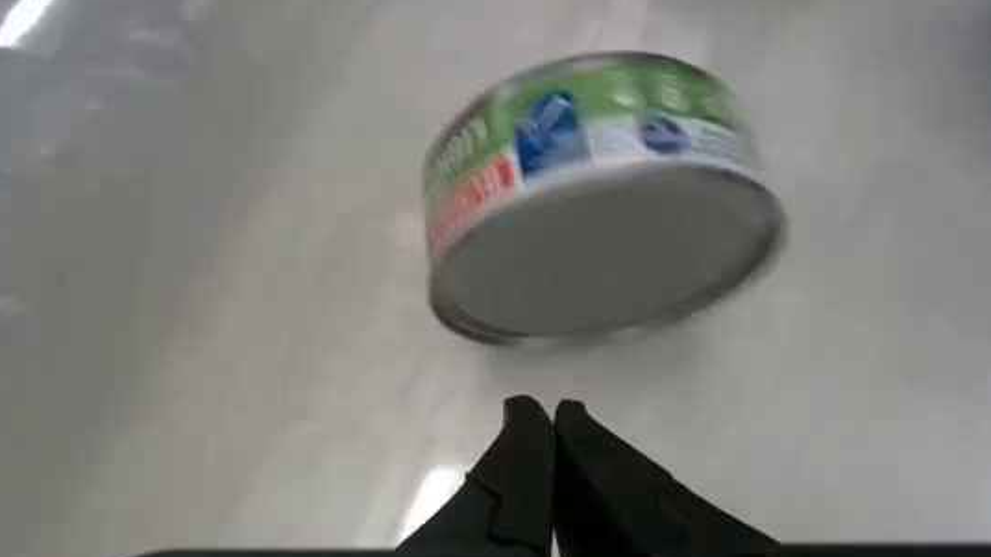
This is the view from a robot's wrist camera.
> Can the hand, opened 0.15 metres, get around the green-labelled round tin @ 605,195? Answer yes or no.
yes
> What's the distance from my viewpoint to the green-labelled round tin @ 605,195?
approximately 12.0 centimetres
